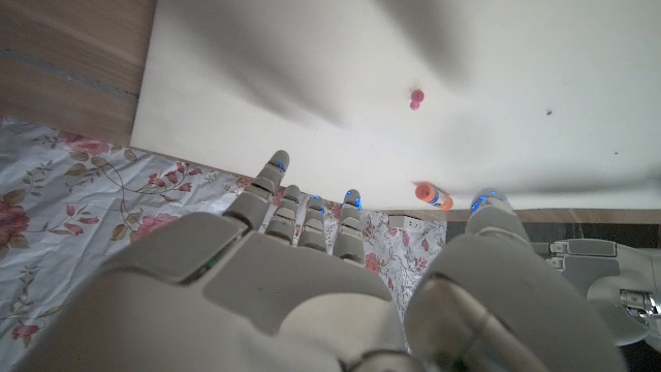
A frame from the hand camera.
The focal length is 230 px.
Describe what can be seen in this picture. A grey robot hand with blue marks on its fingertips reaches toward a large white board. A small pinkish-red pin and an orange cylindrical object are on or near the board. A shiny cloth with a floral pattern and a wooden surface are visible around it.
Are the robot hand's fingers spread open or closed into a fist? Open
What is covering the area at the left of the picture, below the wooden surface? A white cloth or sheet with a floral pattern
Depth check: which is nearer the camera, the small red pin seen at (416, 97) or the point at (113, 220)? small red pin seen at (416, 97)
Estimate the real-world distance between the small red pin seen at (416, 97) and the point at (171, 151). (Unit: cm) Leave out the unit. 36
Would you say the point at (171, 151) lies more than 26cm from where the camera is? Yes or no? yes
